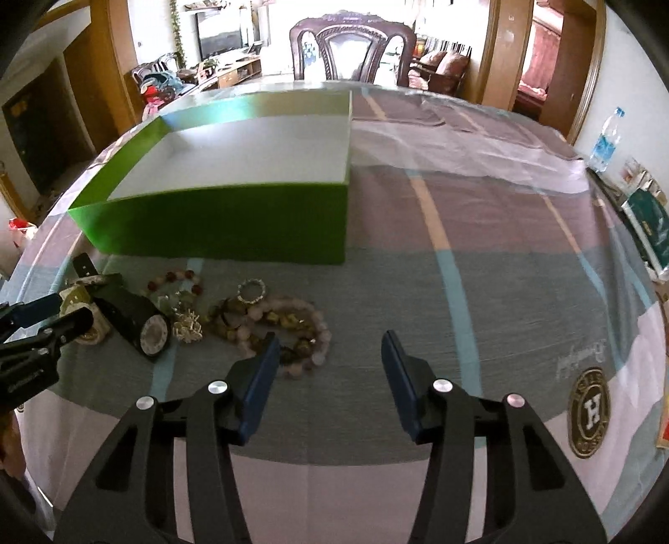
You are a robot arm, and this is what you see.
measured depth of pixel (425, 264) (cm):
19
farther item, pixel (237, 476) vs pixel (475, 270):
pixel (475, 270)
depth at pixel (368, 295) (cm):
18
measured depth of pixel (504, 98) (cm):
133
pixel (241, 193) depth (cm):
14
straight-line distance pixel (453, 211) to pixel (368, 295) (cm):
13
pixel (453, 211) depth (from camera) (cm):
23
